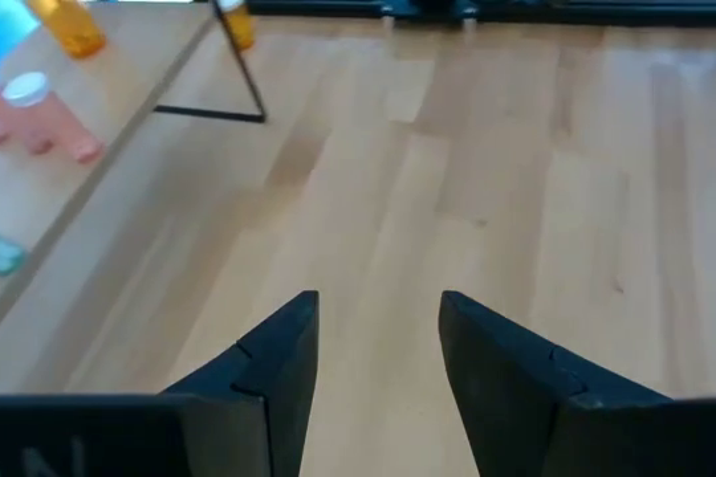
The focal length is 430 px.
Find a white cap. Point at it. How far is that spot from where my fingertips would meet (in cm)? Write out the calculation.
Where the fingertips would meet: at (379, 317), depth ≈ 11.0 cm
White cap: at (27, 88), depth ≈ 26.8 cm
Forward = object depth − fingertip depth = 26.8 − 11.0 = 15.8 cm
Right of the fingertips ≈ -20.8 cm
Down from the fingertips ≈ -11.7 cm
Straight-line distance = √(forward² + right² + down²) = √(15.8² + (-20.8)² + (-11.7)²) = 28.6 cm
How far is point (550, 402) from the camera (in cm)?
5.9
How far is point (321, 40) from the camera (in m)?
0.59
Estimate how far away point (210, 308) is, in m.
0.40
